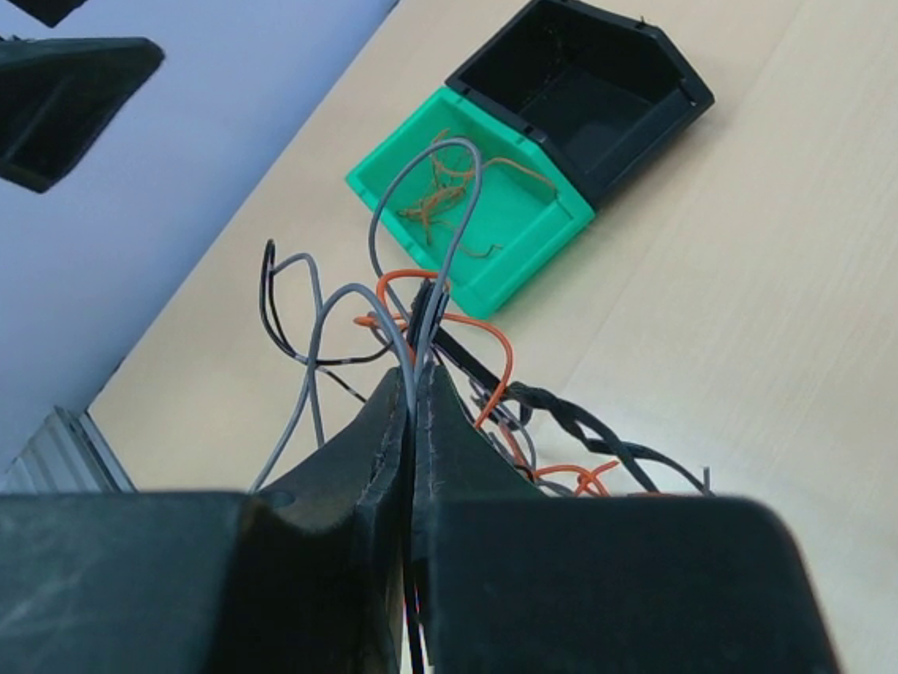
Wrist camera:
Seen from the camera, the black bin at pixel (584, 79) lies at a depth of 562 millimeters.
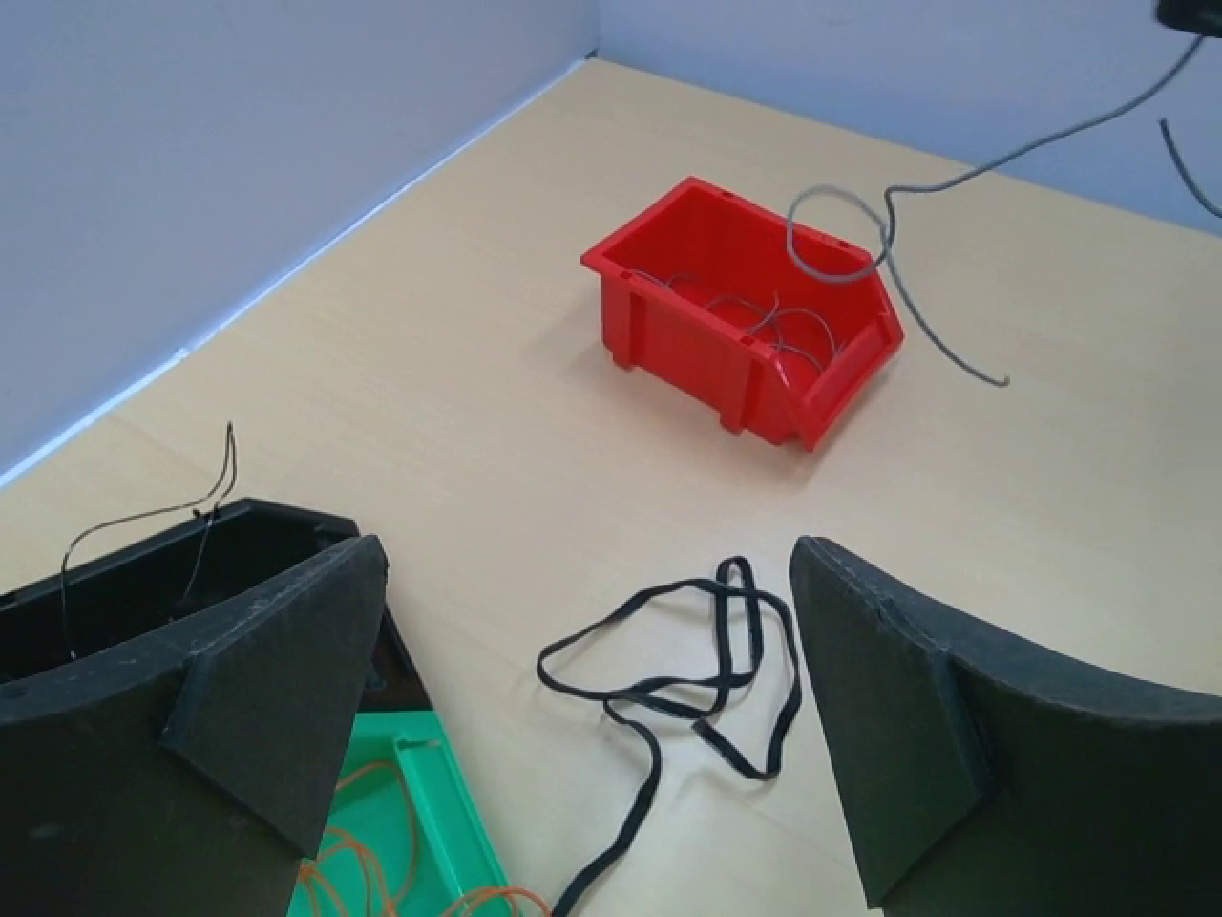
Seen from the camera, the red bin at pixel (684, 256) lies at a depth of 550 millimeters.
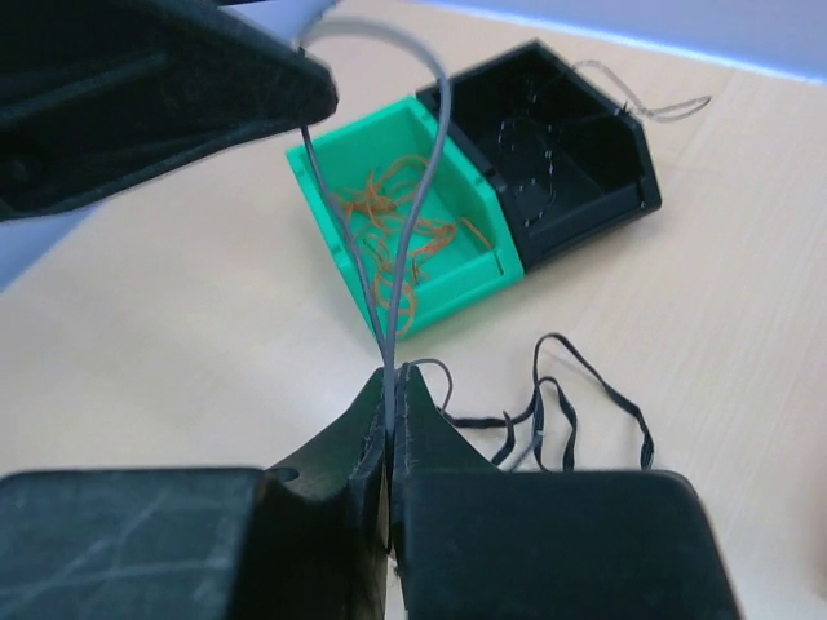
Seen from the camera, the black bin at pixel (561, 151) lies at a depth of 449 millimeters.
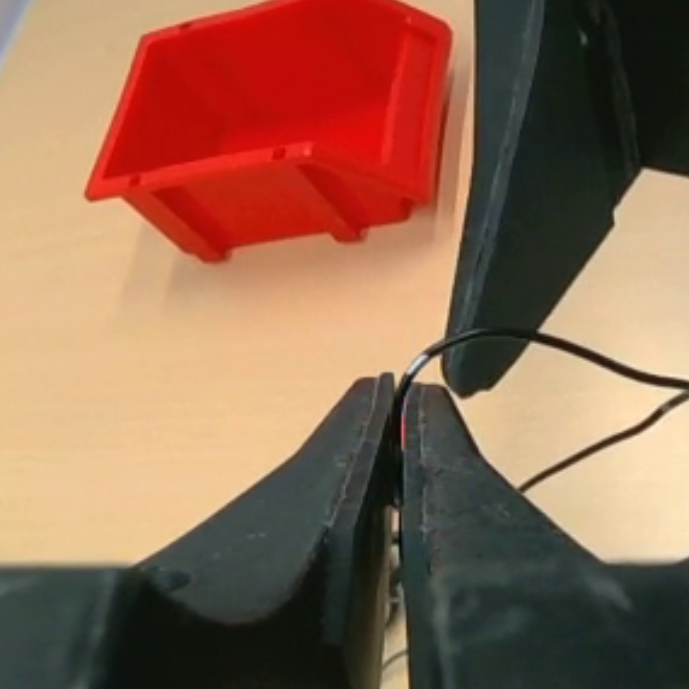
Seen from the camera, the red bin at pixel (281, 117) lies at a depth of 588 millimeters.
